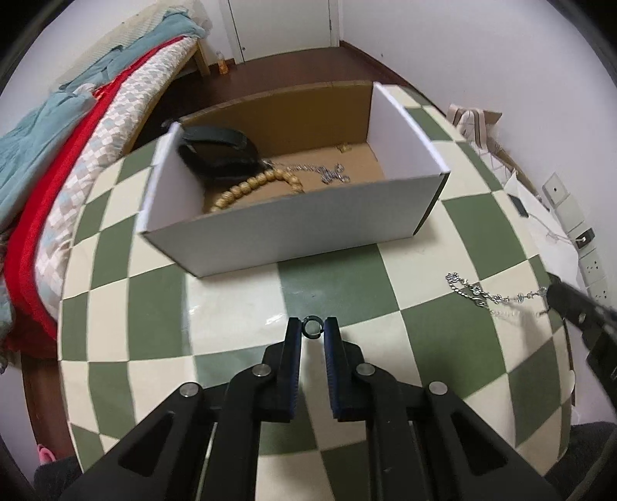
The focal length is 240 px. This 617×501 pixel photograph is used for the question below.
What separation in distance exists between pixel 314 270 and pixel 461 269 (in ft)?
0.389

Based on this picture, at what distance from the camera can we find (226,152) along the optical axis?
182 millimetres

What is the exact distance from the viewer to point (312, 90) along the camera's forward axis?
0.162 m

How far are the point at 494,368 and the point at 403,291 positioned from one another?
0.101 metres

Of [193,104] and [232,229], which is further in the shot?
[193,104]

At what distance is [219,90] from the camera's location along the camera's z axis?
1223mm

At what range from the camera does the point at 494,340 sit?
136 mm

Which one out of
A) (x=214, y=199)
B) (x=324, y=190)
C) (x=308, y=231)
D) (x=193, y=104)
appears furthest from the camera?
(x=193, y=104)

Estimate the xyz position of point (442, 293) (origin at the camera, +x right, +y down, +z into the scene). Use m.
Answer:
(0.098, 0.024, 0.156)

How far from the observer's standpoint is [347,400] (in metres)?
0.062

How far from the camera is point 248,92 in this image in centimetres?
114.5

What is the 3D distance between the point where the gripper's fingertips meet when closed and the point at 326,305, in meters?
0.032

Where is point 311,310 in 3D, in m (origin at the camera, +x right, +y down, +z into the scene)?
(0.000, 0.033, 0.160)

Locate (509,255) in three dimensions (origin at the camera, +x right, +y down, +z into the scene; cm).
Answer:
(18.3, -0.6, 16.2)

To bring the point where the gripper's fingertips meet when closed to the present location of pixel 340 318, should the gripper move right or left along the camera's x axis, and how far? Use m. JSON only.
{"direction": "right", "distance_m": 0.020}

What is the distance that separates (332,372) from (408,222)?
120 mm

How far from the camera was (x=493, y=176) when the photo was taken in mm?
200

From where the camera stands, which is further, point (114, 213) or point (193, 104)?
point (193, 104)

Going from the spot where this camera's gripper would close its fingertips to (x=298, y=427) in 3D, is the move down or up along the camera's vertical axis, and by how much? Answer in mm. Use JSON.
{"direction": "down", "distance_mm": 74}

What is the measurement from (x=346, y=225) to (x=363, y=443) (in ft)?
0.476

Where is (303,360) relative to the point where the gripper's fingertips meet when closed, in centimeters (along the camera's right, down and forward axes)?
(-0.4, 3.0, 1.6)

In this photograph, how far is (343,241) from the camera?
162 mm

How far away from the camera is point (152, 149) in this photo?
266 millimetres

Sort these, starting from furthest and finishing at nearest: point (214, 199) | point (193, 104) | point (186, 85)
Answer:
point (186, 85) > point (193, 104) > point (214, 199)

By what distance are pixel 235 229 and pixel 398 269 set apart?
4.59 inches

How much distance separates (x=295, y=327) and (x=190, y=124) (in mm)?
189

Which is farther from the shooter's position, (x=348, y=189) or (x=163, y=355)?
(x=163, y=355)
